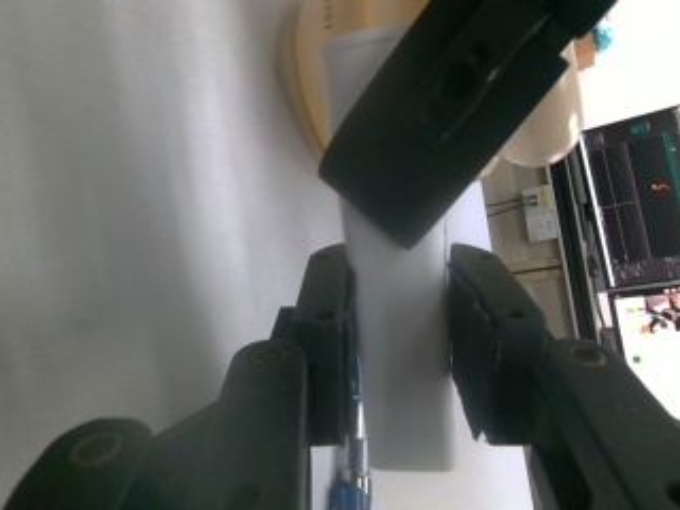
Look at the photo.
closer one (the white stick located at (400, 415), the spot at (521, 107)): the spot at (521, 107)
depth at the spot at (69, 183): 9.8 cm
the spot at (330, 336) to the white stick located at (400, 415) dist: 3.2 cm
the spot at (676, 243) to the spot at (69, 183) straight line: 193.6 cm
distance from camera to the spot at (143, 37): 12.1 cm
